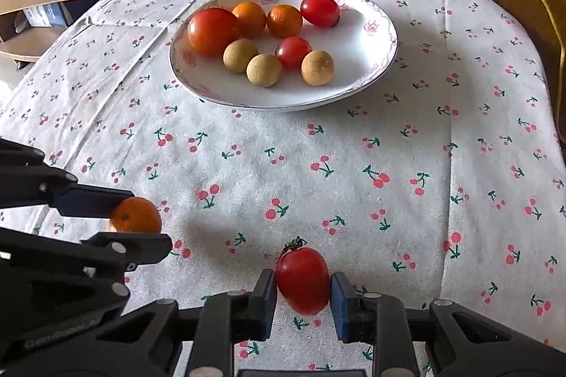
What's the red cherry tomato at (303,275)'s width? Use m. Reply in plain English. For the red cherry tomato at (303,275), the width is 0.025 metres.
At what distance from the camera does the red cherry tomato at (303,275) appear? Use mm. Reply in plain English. The camera sees the red cherry tomato at (303,275) at a depth of 140 millimetres.
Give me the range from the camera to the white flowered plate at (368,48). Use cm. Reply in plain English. Measured from the camera, the white flowered plate at (368,48) is 24.7 centimetres away.
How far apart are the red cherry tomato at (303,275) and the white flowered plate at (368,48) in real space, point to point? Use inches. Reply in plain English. The 3D distance between the red cherry tomato at (303,275) and the white flowered plate at (368,48) comes to 7.9 inches.
